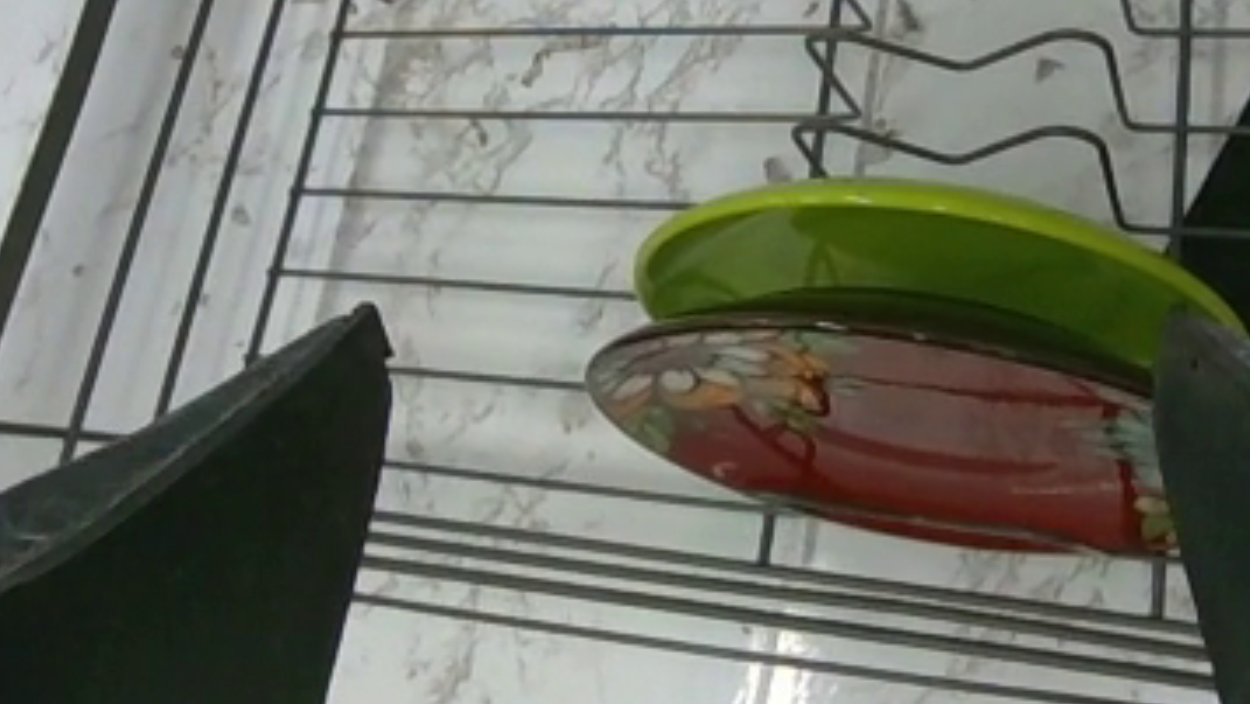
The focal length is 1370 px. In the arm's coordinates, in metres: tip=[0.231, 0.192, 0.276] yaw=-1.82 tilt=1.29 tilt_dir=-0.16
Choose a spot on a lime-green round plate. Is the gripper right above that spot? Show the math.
Lime-green round plate: pixel (919, 243)
Spot straight below the gripper: (1078, 598)
Error right in the image ≈ -0.009 m
Error up in the image ≈ 0.056 m
Image right, in the arm's axes = (cos(yaw), sin(yaw)) = (cos(-1.82), sin(-1.82)) = (-0.247, -0.969)
Image up, in the arm's axes = (-sin(yaw), cos(yaw)) = (0.969, -0.247)
Move = error right × image right + error up × image up = -0.009 × (-0.247, -0.969) + 0.056 × (0.969, -0.247) = (0.056, -0.005) m
New position = tip + move = (0.231, 0.192) + (0.056, -0.005) = (0.287, 0.187) m
Length of the move = √(0.056² + (-0.005)²) = 0.056 m
Lined up (within 0.02 m)? 0.056 ≥ 0.02, so no
